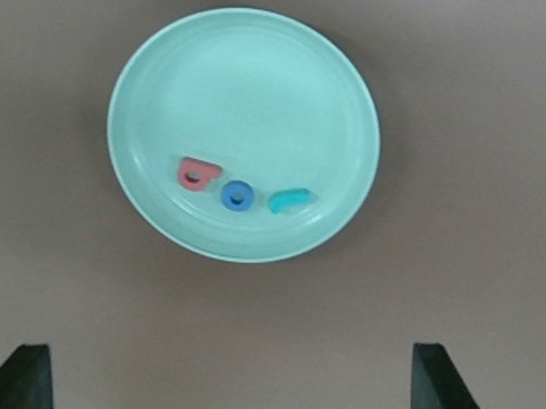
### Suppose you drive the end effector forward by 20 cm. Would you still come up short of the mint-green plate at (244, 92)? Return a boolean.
True

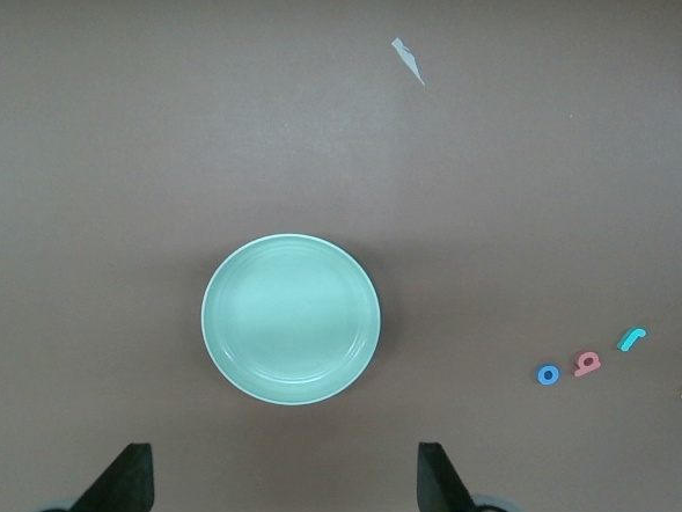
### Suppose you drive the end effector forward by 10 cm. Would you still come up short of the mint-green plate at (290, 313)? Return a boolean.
True

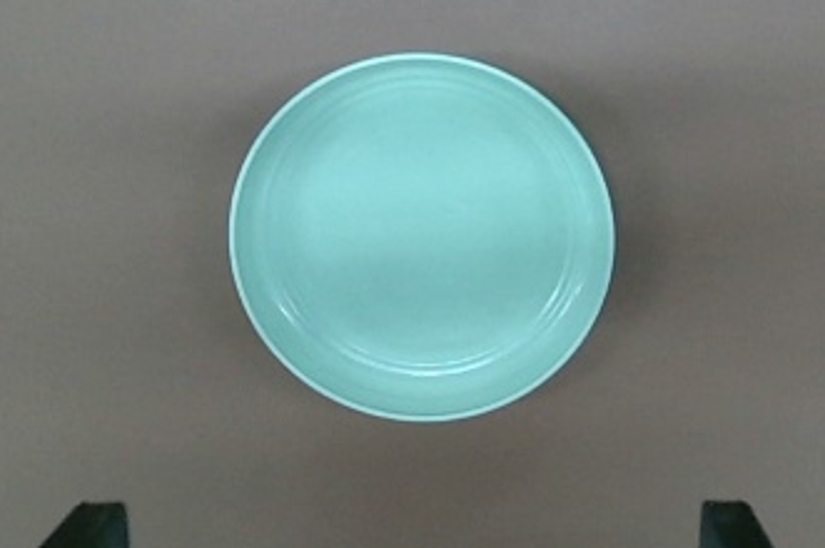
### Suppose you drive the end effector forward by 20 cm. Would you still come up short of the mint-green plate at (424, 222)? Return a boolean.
True

